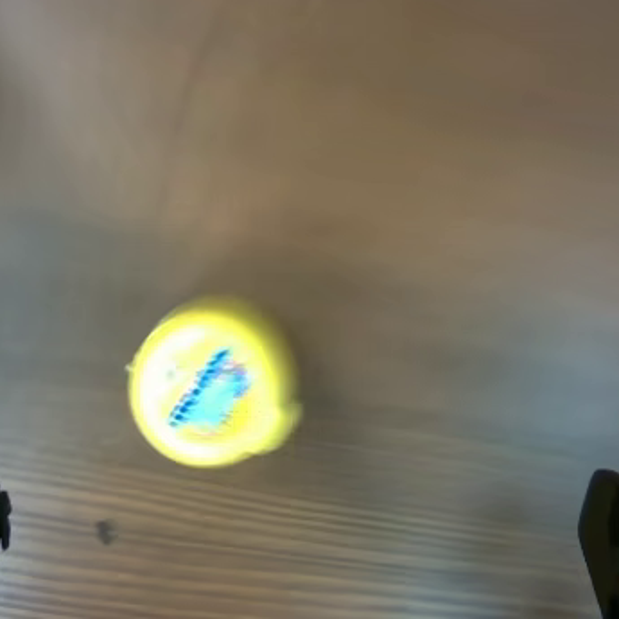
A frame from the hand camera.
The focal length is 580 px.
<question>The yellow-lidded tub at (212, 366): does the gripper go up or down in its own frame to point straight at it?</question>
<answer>down</answer>
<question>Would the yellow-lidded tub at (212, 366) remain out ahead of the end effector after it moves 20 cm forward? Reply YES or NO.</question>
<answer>NO</answer>
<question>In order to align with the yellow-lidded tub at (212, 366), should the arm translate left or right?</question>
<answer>left</answer>
